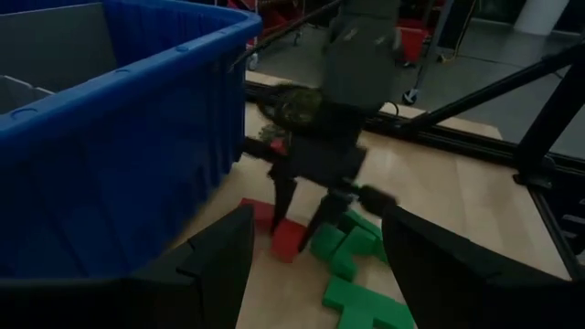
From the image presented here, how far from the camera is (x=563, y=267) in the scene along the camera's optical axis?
384 millimetres

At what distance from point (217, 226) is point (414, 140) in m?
0.59

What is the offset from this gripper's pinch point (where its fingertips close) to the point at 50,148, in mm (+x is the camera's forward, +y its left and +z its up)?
(50, 143, 29)

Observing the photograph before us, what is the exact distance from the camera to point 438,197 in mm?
476

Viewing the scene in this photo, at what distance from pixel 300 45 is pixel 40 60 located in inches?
139.91

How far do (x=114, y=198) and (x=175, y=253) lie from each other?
7.23 inches

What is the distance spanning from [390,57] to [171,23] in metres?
0.31

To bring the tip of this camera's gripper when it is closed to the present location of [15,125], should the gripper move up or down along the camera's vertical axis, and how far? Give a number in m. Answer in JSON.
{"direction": "up", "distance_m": 0.038}

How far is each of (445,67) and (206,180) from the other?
12.839ft

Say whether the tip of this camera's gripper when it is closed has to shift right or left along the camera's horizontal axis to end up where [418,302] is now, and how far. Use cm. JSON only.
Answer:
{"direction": "right", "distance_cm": 2.5}

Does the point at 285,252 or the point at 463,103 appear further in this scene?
the point at 463,103

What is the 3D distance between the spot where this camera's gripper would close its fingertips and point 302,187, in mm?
352

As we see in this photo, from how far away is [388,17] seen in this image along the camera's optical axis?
10.20 inches

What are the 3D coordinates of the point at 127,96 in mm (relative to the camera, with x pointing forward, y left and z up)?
(185, 105, 45)

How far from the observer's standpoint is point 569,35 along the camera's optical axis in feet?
15.63

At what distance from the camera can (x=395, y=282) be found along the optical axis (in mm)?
340

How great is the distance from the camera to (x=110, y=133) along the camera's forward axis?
7.69 inches

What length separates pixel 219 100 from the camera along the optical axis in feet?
1.09

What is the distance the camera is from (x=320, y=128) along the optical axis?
11.67 inches

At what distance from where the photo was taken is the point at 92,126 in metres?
0.18

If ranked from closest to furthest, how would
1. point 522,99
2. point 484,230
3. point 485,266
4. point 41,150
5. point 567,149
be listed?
point 485,266
point 41,150
point 484,230
point 567,149
point 522,99

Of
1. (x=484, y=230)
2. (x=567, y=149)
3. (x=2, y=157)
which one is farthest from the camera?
(x=567, y=149)

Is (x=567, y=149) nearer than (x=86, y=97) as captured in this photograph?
No

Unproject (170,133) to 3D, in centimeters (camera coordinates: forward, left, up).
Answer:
(26.0, 11.0, 2.9)

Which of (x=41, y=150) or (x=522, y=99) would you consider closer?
(x=41, y=150)

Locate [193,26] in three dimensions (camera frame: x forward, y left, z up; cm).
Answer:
(38.9, 13.4, 18.7)
